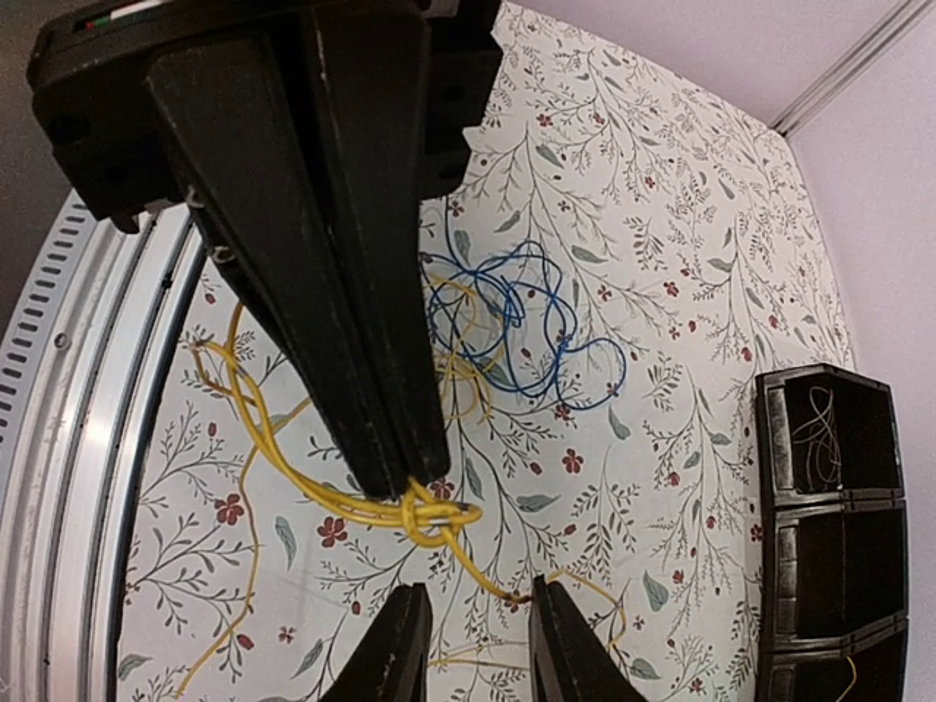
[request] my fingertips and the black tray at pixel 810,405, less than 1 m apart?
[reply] yes
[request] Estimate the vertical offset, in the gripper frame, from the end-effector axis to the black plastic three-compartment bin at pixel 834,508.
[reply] down by 0.164 m
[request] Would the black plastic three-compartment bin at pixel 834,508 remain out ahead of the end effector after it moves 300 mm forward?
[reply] no
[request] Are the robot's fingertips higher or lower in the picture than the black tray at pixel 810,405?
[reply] lower
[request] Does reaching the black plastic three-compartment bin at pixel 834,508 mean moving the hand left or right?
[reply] right
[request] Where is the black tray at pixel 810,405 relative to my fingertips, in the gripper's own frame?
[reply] right by 0.306 m; down by 0.118 m; forward by 0.252 m
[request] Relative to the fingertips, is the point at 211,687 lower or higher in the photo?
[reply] lower
